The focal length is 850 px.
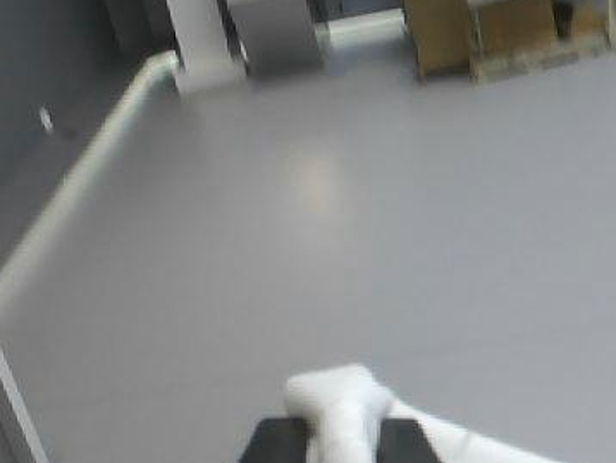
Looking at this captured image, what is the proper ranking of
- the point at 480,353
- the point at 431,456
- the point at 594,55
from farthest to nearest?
the point at 594,55 > the point at 480,353 > the point at 431,456

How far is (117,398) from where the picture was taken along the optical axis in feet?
8.57

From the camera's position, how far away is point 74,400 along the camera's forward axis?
2.65m

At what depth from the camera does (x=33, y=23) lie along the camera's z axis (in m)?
4.57

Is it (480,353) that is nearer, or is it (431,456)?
(431,456)

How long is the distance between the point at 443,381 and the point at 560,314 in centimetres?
41.6

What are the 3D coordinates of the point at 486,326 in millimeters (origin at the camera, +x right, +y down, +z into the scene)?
(524, 279, 2479)

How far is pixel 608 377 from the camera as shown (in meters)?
2.13

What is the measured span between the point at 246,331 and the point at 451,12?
2.22 m

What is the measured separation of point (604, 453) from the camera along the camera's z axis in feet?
6.24

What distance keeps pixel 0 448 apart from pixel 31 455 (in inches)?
3.15

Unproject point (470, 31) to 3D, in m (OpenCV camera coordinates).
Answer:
(0.810, -0.994, 4.243)

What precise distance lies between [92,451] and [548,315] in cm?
135.3

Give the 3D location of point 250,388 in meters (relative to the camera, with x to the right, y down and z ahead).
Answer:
(-0.170, 0.464, 2.509)

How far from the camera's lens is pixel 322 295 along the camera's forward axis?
9.352 ft

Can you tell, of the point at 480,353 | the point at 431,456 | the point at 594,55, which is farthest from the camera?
the point at 594,55

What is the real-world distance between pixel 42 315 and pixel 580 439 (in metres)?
2.01

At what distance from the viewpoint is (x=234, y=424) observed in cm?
238.1

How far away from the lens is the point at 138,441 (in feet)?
7.88

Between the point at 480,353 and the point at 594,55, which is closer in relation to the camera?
the point at 480,353

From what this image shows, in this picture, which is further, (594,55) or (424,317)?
(594,55)

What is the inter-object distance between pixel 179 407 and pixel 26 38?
2686 mm

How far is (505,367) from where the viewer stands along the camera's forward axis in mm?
2293
